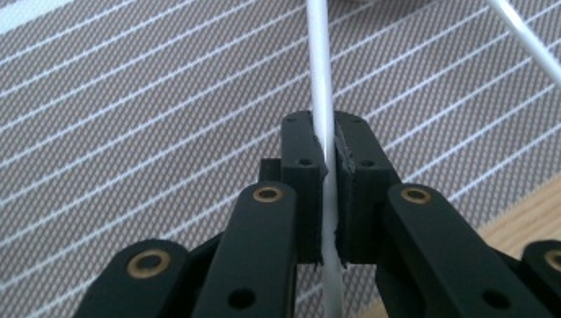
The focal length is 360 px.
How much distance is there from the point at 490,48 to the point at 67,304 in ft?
0.56

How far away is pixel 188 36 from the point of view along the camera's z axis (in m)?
0.14

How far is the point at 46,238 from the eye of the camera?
0.392 feet

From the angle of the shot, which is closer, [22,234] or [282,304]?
[282,304]

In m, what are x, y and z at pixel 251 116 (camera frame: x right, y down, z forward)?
(-0.010, -0.015, 0.126)

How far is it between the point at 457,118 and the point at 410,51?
0.100ft

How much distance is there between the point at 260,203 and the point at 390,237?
2.9cm

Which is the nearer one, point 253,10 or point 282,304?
point 282,304

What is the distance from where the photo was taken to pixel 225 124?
0.412ft

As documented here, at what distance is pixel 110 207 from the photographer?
0.396 ft

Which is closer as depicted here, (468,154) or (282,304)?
(282,304)

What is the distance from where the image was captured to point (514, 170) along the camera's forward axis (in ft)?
0.38

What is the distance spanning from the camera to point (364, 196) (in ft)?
0.26

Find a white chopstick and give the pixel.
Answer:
(323, 74)

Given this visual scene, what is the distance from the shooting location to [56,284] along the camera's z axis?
116 mm

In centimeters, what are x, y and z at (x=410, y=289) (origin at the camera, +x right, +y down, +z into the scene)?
(2.6, 2.6, 6.9)

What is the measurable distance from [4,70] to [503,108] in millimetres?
184

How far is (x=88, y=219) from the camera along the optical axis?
12.0 centimetres
